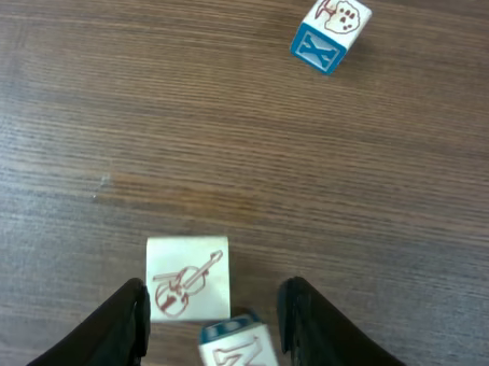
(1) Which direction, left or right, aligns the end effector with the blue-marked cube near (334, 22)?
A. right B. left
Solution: A. right
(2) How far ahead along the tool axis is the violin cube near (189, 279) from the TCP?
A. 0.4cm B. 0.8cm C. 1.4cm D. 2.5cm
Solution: D. 2.5cm
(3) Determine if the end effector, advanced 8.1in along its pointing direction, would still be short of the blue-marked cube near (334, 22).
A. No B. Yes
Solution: A. No
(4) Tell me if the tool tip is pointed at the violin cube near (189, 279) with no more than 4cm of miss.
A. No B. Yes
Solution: B. Yes
